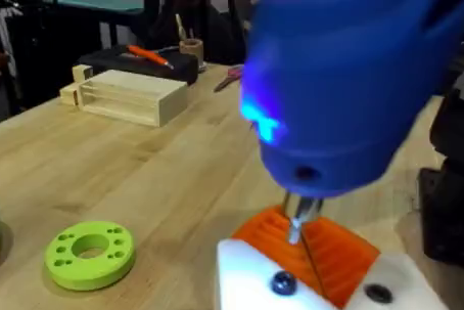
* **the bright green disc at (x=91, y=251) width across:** 8.7 cm
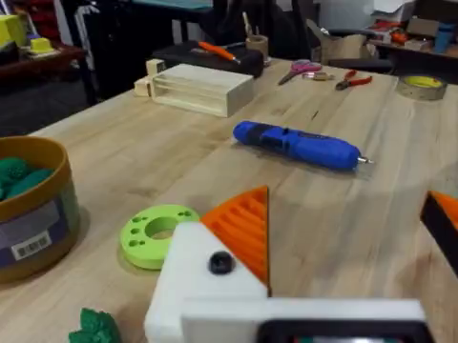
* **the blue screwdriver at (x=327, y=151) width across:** 4.2 cm
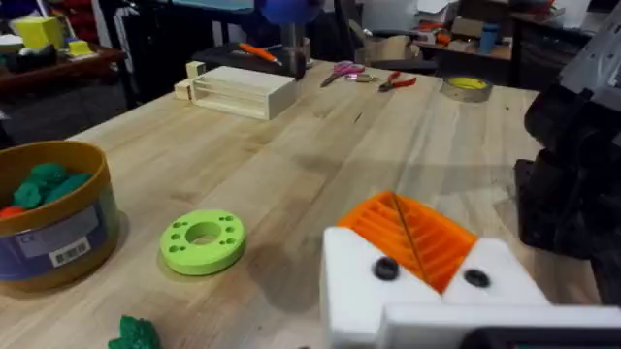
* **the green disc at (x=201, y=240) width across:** 8.7 cm
